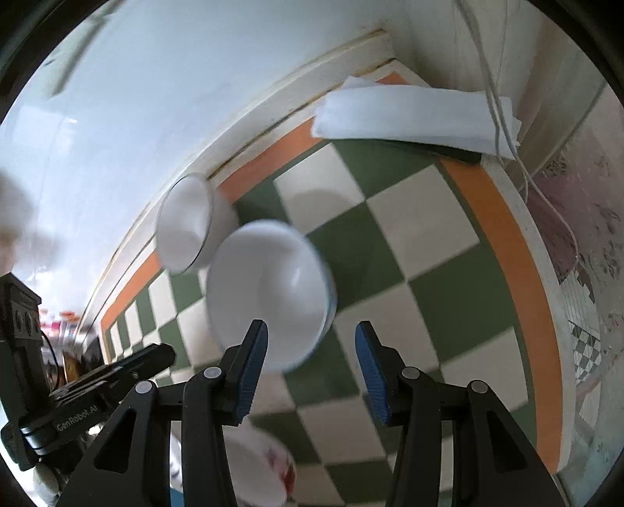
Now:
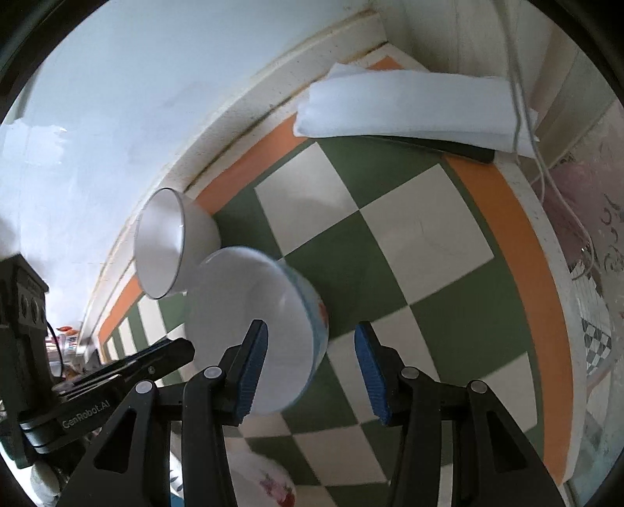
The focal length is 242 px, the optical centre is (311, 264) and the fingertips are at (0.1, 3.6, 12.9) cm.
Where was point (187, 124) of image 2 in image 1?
[214, 120]
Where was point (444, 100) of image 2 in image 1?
[438, 111]
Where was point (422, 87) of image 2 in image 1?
[421, 100]
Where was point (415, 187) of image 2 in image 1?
[413, 183]
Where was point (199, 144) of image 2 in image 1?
[223, 139]
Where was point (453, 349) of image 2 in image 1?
[447, 322]
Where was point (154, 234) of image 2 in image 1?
[176, 216]
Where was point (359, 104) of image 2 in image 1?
[368, 112]
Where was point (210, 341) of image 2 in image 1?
[227, 315]
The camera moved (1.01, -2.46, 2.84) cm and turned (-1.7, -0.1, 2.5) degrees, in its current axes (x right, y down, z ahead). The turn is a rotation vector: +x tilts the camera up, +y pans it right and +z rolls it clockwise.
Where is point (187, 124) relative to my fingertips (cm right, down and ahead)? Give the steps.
Same point in image 1: (214, 120)
Lens distortion: too large to triangulate
Depth by eye ≈ 20.1 cm
Right of the camera ≈ -13.3 cm
Down from the camera ≈ -15.0 cm
From the fingertips = (right, down, depth) − fingertips = (-13.3, -15.0, 20.1) − (0.1, 3.6, 12.9) = (-13.4, -18.6, 7.2) cm
Between the fingers? no
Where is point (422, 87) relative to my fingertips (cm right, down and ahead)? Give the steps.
Same point in image 1: (421, 100)
Lens distortion: too large to triangulate
Depth by eye ≈ 13.4 cm
Right of the camera ≈ 8.6 cm
Down from the camera ≈ -13.6 cm
From the fingertips = (right, down, depth) − fingertips = (8.6, -13.6, 13.4) − (0.1, 3.6, 12.9) = (8.5, -17.2, 0.5) cm
Between the fingers? no
